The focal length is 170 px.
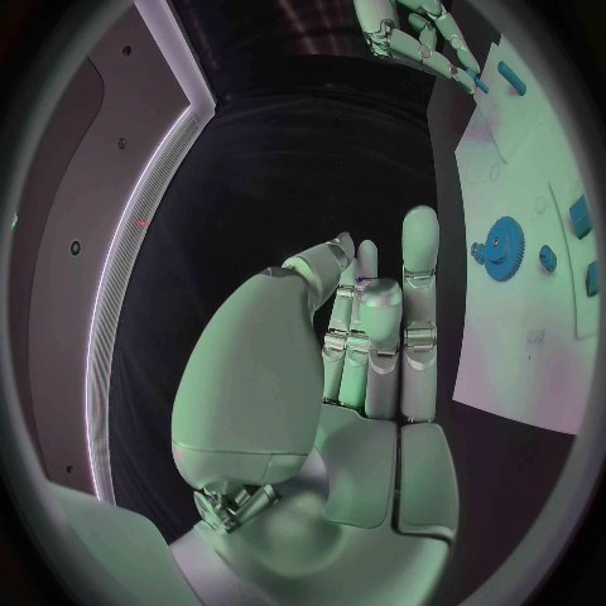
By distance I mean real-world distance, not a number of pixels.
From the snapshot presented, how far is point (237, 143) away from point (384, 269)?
1.022 metres

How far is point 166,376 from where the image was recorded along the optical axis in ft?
2.244

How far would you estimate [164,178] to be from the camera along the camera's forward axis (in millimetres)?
966

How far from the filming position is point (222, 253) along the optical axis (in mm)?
698

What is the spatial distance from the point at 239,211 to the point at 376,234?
596 mm

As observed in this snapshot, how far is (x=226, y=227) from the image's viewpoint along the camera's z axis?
28.24 inches

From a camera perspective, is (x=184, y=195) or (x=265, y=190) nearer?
(x=265, y=190)

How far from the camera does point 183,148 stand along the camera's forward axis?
3.317 feet

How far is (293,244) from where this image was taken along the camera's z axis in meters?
0.611

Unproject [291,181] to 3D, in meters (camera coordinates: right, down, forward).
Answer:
(-0.058, -0.420, 0.666)

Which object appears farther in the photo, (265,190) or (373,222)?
(265,190)

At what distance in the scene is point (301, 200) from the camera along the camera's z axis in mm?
635

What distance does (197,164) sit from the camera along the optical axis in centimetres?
92.9

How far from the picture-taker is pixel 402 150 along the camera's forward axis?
1.840 ft

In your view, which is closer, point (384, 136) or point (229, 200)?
point (384, 136)

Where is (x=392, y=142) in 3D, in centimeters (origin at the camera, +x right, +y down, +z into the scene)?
(39.6, -58.3, 58.0)

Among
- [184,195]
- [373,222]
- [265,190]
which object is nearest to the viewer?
[373,222]

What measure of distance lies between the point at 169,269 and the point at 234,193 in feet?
1.682

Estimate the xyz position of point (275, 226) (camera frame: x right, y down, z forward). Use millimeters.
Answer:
(-113, -241, 644)

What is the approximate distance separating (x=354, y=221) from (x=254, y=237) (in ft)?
1.291

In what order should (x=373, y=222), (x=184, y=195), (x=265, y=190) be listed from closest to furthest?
(x=373, y=222), (x=265, y=190), (x=184, y=195)

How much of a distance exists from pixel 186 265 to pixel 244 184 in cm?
44.6

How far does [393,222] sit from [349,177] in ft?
0.765
